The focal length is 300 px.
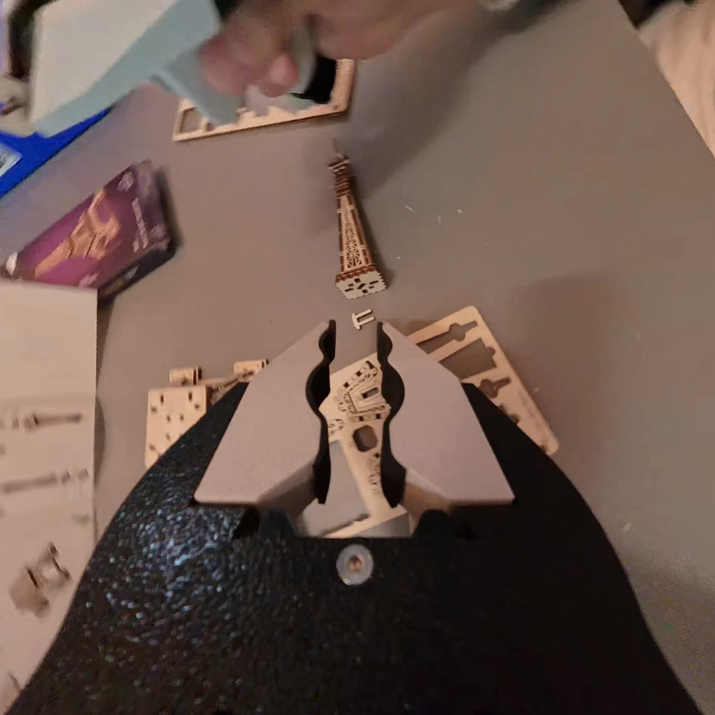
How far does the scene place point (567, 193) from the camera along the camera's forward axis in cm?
17.5

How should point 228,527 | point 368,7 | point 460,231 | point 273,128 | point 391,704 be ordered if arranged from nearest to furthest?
point 391,704 < point 228,527 < point 368,7 < point 460,231 < point 273,128

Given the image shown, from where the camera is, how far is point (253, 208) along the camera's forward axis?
24.1 cm

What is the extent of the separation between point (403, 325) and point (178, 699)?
174mm

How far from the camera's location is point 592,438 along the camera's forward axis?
0.155 meters

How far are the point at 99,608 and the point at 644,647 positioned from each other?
0.274ft

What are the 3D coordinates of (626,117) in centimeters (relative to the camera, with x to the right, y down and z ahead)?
(15.2, -13.6, 17.2)

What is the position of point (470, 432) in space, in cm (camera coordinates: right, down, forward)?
(2.9, 2.0, 7.9)

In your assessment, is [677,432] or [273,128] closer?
[677,432]

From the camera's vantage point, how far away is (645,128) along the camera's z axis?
0.551 ft

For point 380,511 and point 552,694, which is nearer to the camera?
point 552,694

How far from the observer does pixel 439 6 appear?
0.164 metres

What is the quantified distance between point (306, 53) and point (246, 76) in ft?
0.231

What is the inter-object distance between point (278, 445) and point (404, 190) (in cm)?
19.5

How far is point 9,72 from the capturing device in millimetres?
84

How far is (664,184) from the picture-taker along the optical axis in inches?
6.35

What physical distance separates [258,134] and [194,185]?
70mm

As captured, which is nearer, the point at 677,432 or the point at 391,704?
the point at 391,704

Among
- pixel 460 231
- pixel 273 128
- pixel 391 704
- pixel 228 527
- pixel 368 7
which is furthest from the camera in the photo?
pixel 273 128

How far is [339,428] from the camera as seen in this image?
0.188 metres

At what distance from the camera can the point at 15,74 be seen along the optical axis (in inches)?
3.33

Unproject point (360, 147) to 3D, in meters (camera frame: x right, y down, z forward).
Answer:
(0.002, -0.153, 0.220)

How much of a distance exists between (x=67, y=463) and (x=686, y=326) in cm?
40.8
